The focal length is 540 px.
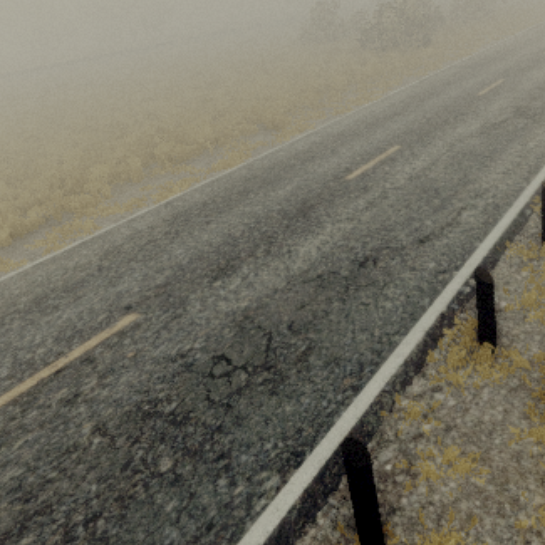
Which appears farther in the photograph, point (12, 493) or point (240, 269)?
point (240, 269)

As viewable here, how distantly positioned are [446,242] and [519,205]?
5.92ft

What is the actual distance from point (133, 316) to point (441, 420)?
14.5ft

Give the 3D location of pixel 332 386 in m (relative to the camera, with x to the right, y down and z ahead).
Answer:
(0.67, 1.17, 5.85)

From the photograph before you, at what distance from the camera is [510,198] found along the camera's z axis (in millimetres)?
8833

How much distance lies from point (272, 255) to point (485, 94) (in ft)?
34.9

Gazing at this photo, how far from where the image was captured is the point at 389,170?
10.9 meters

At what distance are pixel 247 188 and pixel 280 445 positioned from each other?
725 cm

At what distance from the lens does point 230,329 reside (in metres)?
7.08

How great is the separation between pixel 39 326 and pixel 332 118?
11.6m

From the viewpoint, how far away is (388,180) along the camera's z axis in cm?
1046

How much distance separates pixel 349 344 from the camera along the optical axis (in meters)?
6.36

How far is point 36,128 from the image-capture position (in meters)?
23.1

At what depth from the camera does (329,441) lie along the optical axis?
17.2 feet

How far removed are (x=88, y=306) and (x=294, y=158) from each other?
646 centimetres

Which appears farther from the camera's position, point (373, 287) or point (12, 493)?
point (373, 287)

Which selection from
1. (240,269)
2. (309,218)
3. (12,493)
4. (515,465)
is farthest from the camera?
(309,218)

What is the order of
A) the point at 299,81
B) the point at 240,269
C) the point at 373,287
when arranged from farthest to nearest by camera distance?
1. the point at 299,81
2. the point at 240,269
3. the point at 373,287

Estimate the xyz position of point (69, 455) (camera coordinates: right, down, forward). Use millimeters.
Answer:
(-1846, 1677, 5841)

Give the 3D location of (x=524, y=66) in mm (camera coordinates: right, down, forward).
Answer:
(9361, -7712, 17995)

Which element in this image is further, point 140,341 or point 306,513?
point 140,341

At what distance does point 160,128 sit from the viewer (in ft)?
60.0
